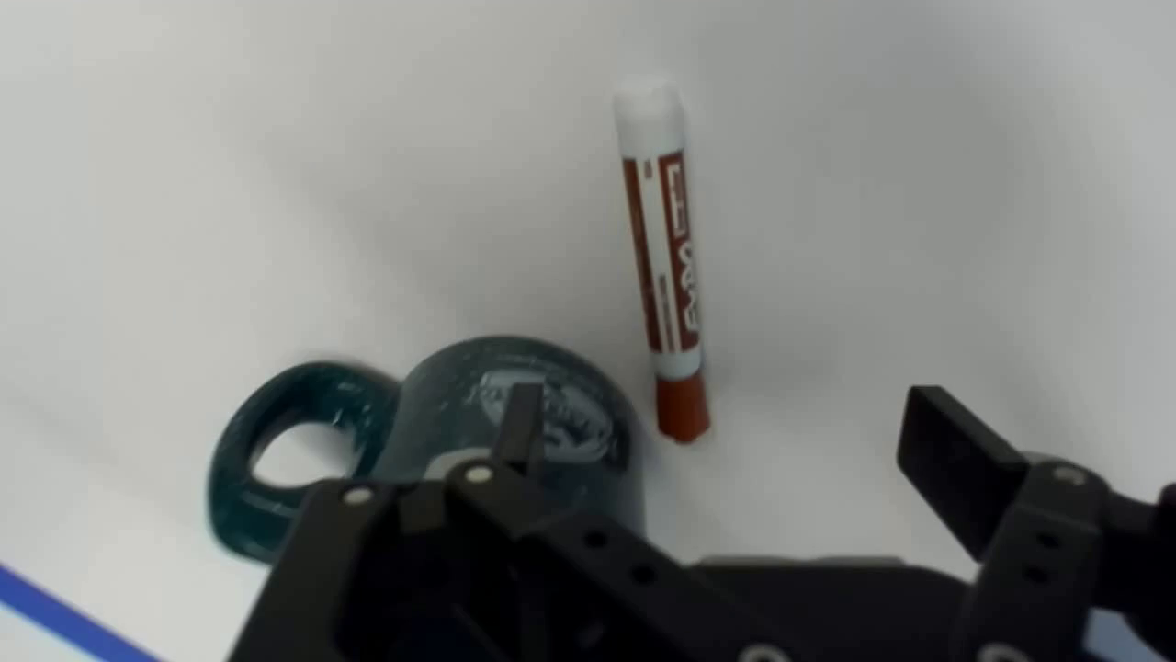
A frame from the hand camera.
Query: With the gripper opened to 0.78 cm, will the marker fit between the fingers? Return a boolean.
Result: False
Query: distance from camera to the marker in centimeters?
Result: It's 21.9 cm away.
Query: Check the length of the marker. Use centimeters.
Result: Estimated 12.5 cm.
